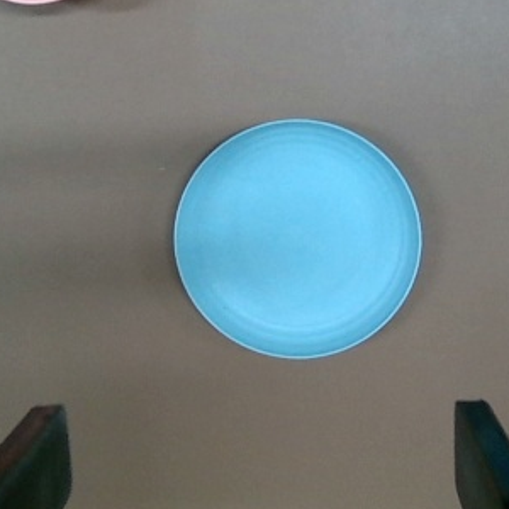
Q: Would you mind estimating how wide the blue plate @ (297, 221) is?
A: 202 mm
